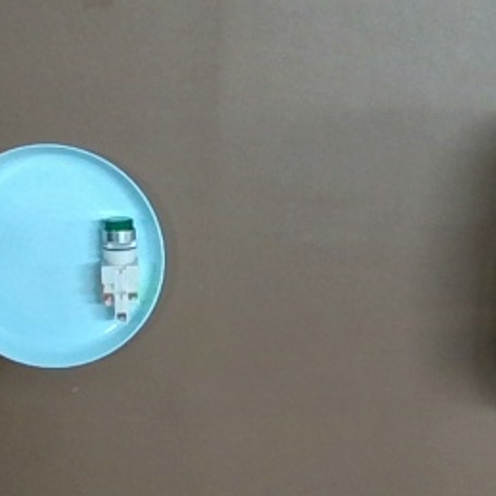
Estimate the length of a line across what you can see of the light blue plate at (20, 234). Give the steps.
Actual size ≈ 18.3 cm
Opposite edges: (49, 144), (49, 366)
Size in pixels = 366 − 144 = 222 px
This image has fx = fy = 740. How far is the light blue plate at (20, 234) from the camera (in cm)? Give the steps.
Depth = focal length × actual size / size in pixels = 740 × 18.3 / 222 = 61.0 cm
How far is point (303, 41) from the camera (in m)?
0.576
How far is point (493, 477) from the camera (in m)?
0.658
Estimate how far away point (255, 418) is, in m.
0.647
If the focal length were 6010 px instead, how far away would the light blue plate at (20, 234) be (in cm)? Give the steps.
Depth = focal length × actual size / size in pixels = 6010 × 18.3 / 222 = 495.4 cm
